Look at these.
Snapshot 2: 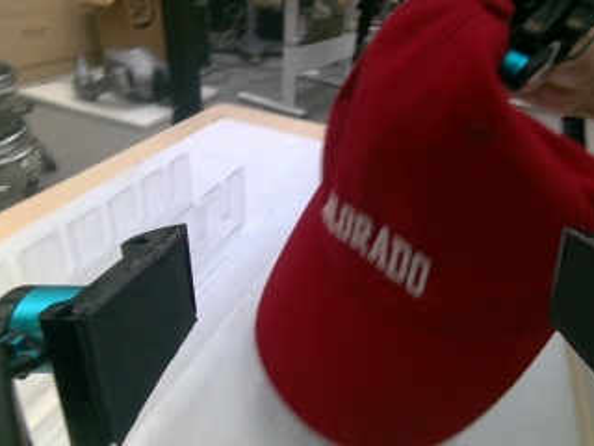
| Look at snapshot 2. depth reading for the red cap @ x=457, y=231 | 15.5cm. |
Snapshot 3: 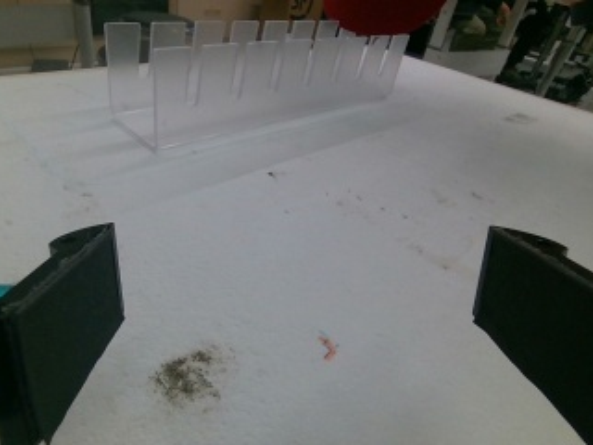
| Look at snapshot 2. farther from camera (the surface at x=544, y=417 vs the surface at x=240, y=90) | The surface at x=240, y=90. |
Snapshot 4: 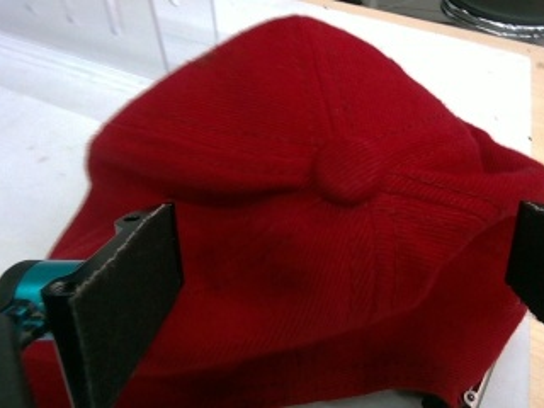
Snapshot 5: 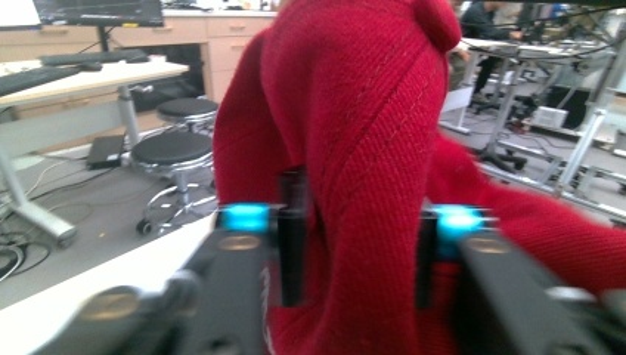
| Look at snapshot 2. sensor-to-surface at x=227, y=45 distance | 337.7cm. |
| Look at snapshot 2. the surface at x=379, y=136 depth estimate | 16.0cm. |
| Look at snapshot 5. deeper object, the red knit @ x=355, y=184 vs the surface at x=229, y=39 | The surface at x=229, y=39. |
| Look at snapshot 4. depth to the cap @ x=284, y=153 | 13.2cm. |
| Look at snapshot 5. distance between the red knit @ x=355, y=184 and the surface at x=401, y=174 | 1.1cm. |
